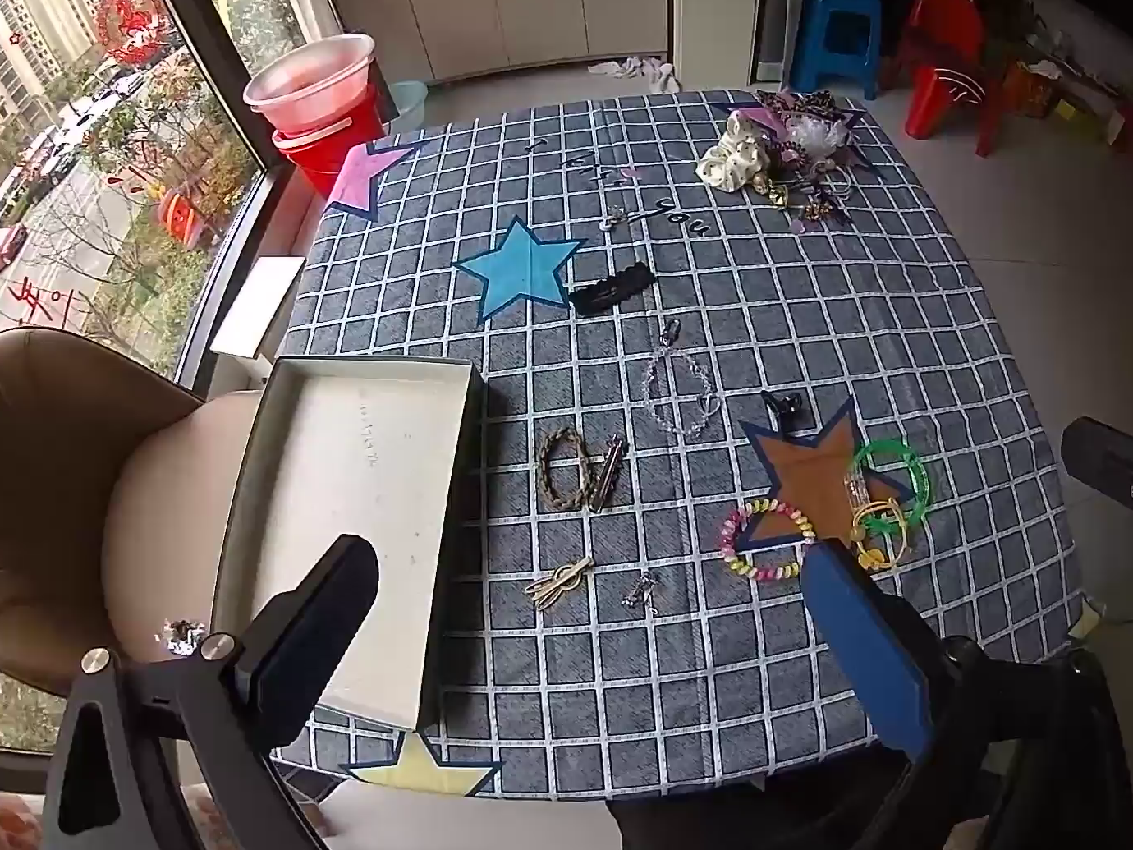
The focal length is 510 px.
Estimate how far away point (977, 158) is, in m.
1.33
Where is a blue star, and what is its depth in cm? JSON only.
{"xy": [524, 268], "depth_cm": 48.9}
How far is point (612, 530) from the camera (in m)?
0.37
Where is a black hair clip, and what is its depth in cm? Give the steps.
Pixel: (597, 297)
Opposite edges: (575, 307), (651, 272)
Apparent size = √((651 − 575)² + (307 − 272)²) = 84 px
Actual size ≈ 8.0 cm
Depth = focal length × actual size ÷ apparent size = 510 × 8.0 ÷ 84 = 48.6 cm
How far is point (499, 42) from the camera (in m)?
1.49
